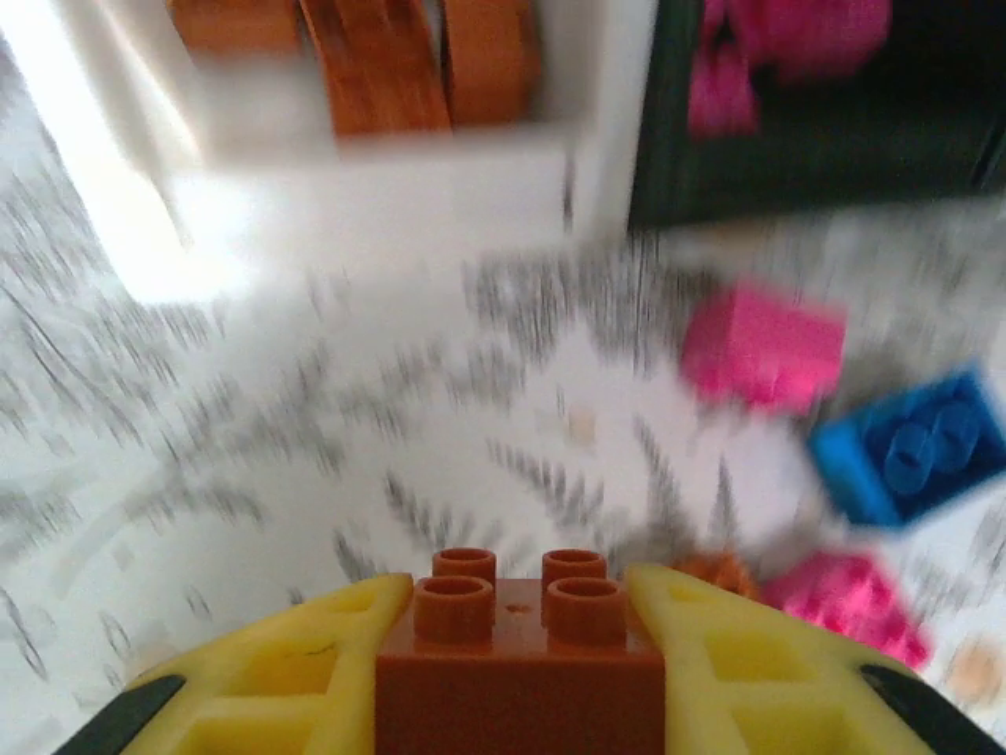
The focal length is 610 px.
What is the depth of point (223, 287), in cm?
14.2
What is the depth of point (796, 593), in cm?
15.7
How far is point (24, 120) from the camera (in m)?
0.17
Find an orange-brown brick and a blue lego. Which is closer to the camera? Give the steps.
Orange-brown brick: at (483, 680), depth ≈ 6.6 cm
Blue lego: at (923, 444), depth ≈ 16.8 cm
Compare the depths: 6.6 < 16.8
Closer to the camera: orange-brown brick
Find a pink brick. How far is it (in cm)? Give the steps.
Position in the image: (763, 349)
Edge pixels: (686, 336), (840, 359)
Span in the image = sqrt((840 - 686)^2 + (359 - 336)^2) = 156 px
Real span ≈ 4.1 cm
Distance from the camera = focal length * real span / span in the image = 610 * 4.1 / 156 = 16.0 cm
